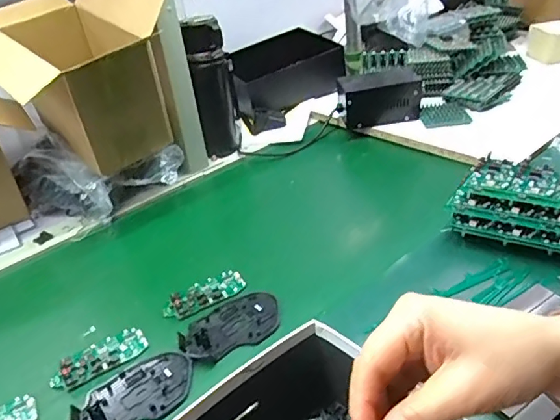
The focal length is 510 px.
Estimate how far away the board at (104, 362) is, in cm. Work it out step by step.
Edge pixels: (48, 384), (145, 336)
Actual span ≈ 11.4 cm
Span in the image = √((145 − 48)² + (384 − 336)²) = 108 px
Distance from the camera = focal length × actual span ÷ span in the image = 510 × 11.4 ÷ 108 = 53.8 cm
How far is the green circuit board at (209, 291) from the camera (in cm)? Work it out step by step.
Edge pixels: (162, 314), (243, 277)
Actual span ≈ 10.5 cm
Span in the image = √((243 − 162)² + (314 − 277)²) = 89 px
Distance from the camera = focal length × actual span ÷ span in the image = 510 × 10.5 ÷ 89 = 60.2 cm
